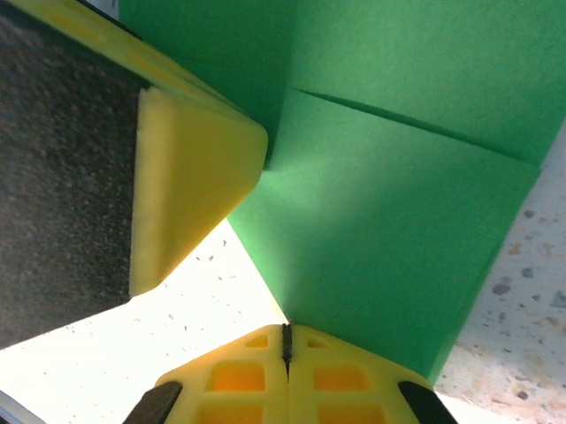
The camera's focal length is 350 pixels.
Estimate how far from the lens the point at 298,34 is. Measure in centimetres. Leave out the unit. 7.0
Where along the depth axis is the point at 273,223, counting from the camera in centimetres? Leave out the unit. 8.7
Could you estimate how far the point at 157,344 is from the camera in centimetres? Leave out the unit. 13.6
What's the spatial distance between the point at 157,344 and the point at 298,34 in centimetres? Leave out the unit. 12.2
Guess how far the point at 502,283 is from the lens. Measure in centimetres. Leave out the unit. 7.0
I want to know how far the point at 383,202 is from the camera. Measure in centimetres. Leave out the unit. 7.4
